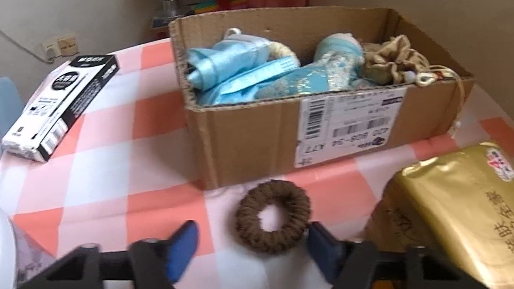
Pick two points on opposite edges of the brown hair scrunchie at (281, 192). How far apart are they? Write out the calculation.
Actual size ≈ 4.4 cm
Edges: (258, 251), (286, 181)
Size in pixels = √((286 - 258)² + (251 - 181)²) = 75 px
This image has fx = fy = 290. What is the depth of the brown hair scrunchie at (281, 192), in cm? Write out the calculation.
Depth = focal length × actual size / size in pixels = 290 × 4.4 / 75 = 17.0 cm
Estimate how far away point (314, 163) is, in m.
0.19
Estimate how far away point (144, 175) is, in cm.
19.8
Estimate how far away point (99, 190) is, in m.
0.19
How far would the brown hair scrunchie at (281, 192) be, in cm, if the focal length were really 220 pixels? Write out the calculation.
Depth = focal length × actual size / size in pixels = 220 × 4.4 / 75 = 12.9 cm
